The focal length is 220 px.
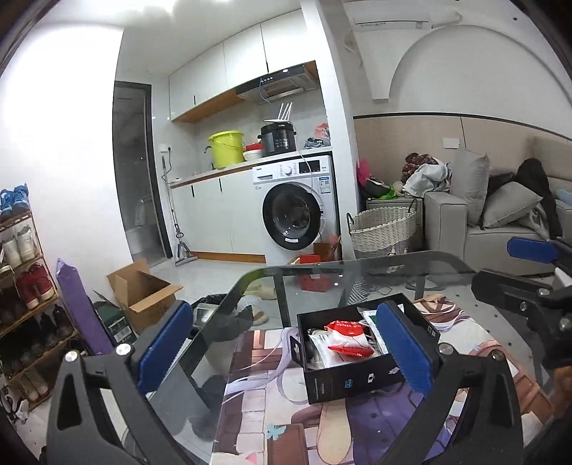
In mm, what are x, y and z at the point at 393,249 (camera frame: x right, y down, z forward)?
(634, 65, 1173)

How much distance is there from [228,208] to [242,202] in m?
0.186

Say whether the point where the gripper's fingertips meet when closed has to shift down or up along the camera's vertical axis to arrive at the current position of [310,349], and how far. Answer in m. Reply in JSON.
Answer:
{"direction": "down", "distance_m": 0.121}

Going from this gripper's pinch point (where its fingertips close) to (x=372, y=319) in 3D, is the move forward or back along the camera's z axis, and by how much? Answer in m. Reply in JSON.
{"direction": "forward", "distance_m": 0.140}

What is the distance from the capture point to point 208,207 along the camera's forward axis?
2085mm

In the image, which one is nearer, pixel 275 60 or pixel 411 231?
pixel 411 231

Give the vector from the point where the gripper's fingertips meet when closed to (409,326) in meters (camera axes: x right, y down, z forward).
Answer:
(0.057, 0.005, -0.048)

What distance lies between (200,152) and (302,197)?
187.0 cm

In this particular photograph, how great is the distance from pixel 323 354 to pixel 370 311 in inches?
3.62

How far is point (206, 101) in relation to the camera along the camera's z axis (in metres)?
1.906

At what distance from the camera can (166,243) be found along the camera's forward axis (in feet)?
7.458

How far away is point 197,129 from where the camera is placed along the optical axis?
251.7 centimetres

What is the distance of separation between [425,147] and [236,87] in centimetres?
183.5

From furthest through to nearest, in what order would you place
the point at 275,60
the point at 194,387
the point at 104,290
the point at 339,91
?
the point at 275,60 > the point at 339,91 > the point at 104,290 > the point at 194,387

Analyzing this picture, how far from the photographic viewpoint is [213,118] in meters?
2.358

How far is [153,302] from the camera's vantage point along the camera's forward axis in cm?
98.9

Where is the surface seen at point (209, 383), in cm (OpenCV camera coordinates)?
(-11.9, 23.2, 27.9)

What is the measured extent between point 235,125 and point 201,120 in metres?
0.591

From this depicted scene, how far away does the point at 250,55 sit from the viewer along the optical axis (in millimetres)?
1531

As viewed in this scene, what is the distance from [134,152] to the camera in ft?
6.144

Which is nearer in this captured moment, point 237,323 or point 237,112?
point 237,323

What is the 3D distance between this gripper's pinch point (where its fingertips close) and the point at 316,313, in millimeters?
210

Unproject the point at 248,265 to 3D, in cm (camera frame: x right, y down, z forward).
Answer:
(-33.7, 25.2, 200.7)

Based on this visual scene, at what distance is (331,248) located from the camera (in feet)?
4.733

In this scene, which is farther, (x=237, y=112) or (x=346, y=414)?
(x=237, y=112)

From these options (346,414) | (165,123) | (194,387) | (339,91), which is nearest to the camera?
(346,414)

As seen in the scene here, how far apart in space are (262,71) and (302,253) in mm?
1643
